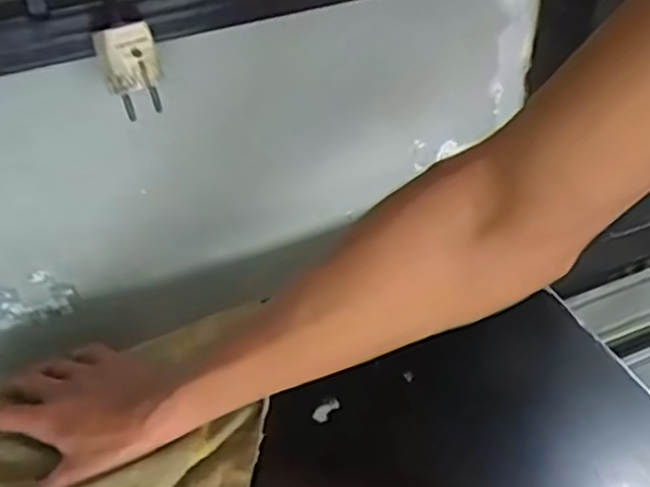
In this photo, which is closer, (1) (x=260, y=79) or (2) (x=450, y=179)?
(2) (x=450, y=179)

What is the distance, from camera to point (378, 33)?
524 millimetres

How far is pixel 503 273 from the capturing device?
1.084ft

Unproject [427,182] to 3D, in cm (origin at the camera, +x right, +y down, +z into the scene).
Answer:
(5.0, -3.0, 33.7)

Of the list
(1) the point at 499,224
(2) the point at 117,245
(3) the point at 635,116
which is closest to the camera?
(3) the point at 635,116

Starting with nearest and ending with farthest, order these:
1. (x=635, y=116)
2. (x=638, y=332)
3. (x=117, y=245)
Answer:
(x=635, y=116) < (x=117, y=245) < (x=638, y=332)

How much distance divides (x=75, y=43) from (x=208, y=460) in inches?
11.00

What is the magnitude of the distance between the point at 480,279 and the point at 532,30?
1.178 ft

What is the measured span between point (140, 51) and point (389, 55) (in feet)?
0.717

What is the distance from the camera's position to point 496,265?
12.90 inches

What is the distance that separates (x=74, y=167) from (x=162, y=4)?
16.3 cm

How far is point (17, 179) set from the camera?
20.80 inches

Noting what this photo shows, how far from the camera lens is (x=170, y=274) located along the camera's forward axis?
635 millimetres

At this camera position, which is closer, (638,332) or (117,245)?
(117,245)

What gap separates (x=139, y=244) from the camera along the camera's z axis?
0.607 metres

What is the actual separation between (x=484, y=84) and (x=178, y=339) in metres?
0.352

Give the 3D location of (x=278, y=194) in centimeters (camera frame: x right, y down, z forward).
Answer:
(-4.2, -4.5, 62.4)

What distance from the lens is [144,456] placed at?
1.446 feet

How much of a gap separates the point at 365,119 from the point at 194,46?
0.188m

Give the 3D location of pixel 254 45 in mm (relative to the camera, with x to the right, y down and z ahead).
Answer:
(-50, -139, 483)

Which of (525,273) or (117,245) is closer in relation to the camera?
(525,273)

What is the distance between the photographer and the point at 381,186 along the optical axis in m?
0.658

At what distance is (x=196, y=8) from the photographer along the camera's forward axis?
1.451 feet
